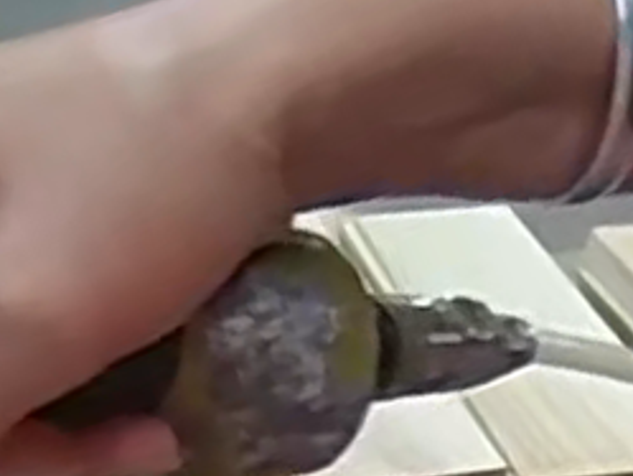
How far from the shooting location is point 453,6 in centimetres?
28.8

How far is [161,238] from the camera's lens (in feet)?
0.829

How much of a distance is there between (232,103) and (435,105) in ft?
0.158

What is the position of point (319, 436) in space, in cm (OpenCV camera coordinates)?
(0.0, 3.9, 30.7)

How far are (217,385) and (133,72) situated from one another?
0.068 m

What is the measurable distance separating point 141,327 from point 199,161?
0.029m

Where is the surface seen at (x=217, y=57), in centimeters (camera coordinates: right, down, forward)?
(-1.7, -3.0, 26.4)

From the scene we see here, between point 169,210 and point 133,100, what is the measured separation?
0.019 m

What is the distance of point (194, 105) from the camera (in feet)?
0.849

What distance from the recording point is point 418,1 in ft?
0.937

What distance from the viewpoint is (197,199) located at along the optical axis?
256mm

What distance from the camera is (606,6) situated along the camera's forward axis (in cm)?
30.2

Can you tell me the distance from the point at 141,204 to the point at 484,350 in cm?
12.6

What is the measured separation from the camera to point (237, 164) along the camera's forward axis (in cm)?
26.1

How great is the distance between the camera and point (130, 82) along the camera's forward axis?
255 mm

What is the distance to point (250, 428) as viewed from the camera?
11.73 inches

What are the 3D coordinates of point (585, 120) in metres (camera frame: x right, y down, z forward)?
(0.052, -0.022, 0.313)
